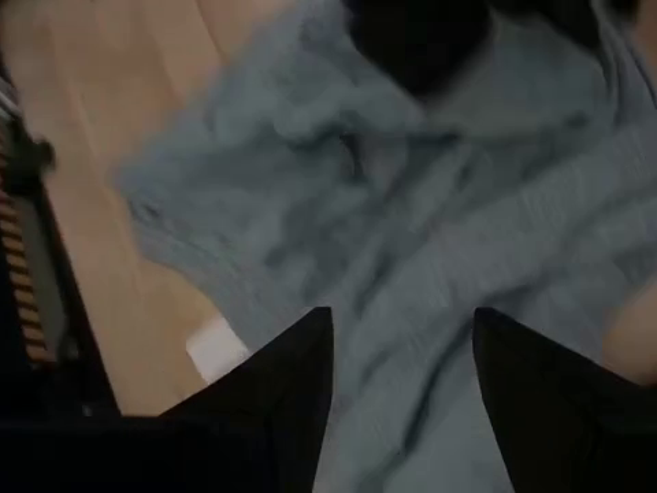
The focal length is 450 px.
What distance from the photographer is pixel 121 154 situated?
377mm

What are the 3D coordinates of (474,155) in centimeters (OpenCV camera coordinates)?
(8.9, -5.6, 26.3)

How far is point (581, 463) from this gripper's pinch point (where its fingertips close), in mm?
53

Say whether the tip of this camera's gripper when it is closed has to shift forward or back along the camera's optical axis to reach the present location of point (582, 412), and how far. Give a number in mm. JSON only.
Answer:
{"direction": "back", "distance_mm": 50}

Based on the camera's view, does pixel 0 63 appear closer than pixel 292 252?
No

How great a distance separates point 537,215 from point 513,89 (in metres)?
0.081

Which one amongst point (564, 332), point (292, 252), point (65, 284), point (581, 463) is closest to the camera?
point (581, 463)

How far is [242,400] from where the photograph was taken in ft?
0.204

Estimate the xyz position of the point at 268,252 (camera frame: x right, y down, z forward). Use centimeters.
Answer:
(-4.2, 0.4, 32.3)

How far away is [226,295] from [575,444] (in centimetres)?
29.4

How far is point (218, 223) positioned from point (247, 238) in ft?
0.090

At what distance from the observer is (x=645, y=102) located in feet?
0.783

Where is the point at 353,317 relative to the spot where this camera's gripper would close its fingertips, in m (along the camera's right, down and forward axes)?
(-0.003, 0.023, 0.156)

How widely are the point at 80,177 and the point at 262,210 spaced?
0.587 ft

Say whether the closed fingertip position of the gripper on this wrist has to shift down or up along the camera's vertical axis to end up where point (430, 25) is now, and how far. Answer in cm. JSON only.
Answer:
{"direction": "up", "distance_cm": 9.8}

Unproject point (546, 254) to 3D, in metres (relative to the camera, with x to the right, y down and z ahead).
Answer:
(0.123, 0.004, 0.239)

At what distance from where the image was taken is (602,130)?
0.796 ft

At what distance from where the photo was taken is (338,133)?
0.974 ft

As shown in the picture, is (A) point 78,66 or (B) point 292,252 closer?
(B) point 292,252

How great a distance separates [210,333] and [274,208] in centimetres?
10.5

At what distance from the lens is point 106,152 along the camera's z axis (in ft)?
1.255

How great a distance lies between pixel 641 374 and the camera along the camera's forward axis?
0.772ft

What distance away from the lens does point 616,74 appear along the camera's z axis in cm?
24.4

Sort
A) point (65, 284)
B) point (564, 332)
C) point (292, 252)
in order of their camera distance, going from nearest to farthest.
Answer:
1. point (564, 332)
2. point (292, 252)
3. point (65, 284)

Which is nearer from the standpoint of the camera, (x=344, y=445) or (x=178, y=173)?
(x=344, y=445)

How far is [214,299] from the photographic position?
336 millimetres

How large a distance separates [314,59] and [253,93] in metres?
0.048
